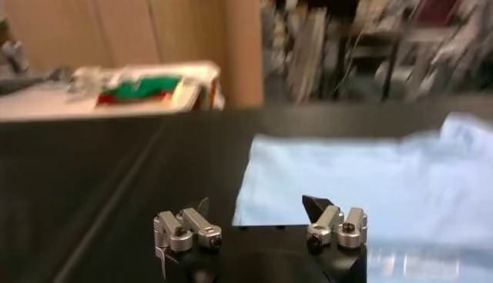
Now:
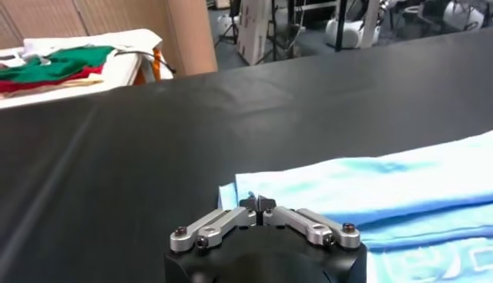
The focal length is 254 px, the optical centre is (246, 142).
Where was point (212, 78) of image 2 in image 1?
[257, 114]
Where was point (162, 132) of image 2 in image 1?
[209, 150]
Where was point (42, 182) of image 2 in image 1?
[125, 171]
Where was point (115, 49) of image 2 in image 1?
[182, 80]
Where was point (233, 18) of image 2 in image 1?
[285, 58]
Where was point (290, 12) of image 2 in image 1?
[339, 59]
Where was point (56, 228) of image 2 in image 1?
[133, 201]
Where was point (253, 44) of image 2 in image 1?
[301, 84]
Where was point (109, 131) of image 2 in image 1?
[172, 143]
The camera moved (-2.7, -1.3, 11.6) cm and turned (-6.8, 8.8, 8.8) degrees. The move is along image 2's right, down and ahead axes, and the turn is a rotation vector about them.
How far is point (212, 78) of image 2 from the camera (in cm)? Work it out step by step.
In image 1: (257, 114)
Lens distortion: small
Corrected for the turn = (257, 114) rotated by (6.8, -8.8, -8.8) degrees = (211, 84)
Shift in y = 84 − 78 = 6 px, too small to triangulate
Depth ≈ 52.2 cm
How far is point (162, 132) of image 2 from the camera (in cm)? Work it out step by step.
In image 1: (209, 150)
Lens distortion: small
Corrected for the turn = (209, 150) rotated by (6.8, -8.8, -8.8) degrees = (167, 128)
Shift in x = 167 − 162 = 5 px, too small to triangulate
Depth ≈ 38.8 cm
